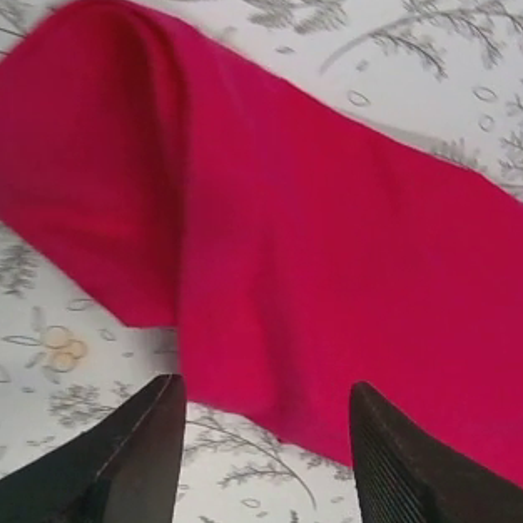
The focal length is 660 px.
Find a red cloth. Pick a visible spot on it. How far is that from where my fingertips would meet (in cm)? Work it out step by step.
Where the fingertips would meet: pixel (261, 391), depth: about 14.9 cm
Red cloth: pixel (316, 256), depth: about 22.9 cm
Ahead = object depth - fingertip depth = 22.9 - 14.9 = 8.0 cm
Right of the fingertips: about 1.8 cm
Down from the fingertips: about -3.7 cm
Distance = sqrt(ahead^2 + right^2 + down^2) = sqrt(8.0^2 + 1.8^2 + (-3.7)^2) = 9.0 cm
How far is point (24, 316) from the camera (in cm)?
21.7
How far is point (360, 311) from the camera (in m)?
0.242
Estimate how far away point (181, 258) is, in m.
0.204
